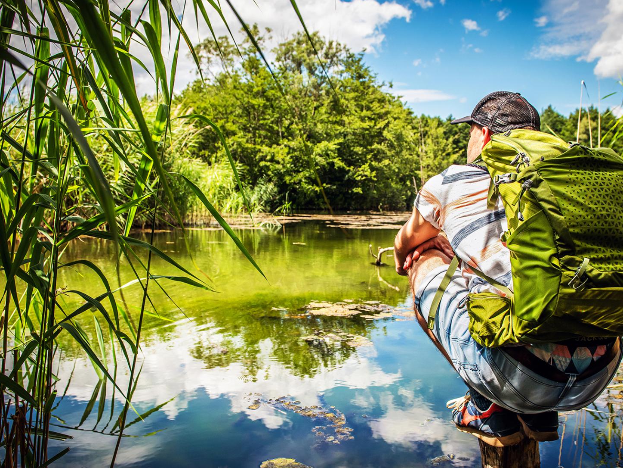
Query: I need the length of the man crouching. No need to be exact.
Result: That's around 0.9 metres.
Query: What width must the gripper clear to close on the sneaker @ 486,422? No need to be exact.
Result: 0.1 metres or so.
Query: Is it the green backpack or the man crouching that's farther from the camera?
Result: I think the man crouching.
Query: Let me know the depth of the sneaker @ 486,422. No need to be exact.
Result: Depth: 1.8 metres.
Query: Give me the width of the man crouching, please. No need to be exact.
Result: Around 0.6 metres, I'd say.
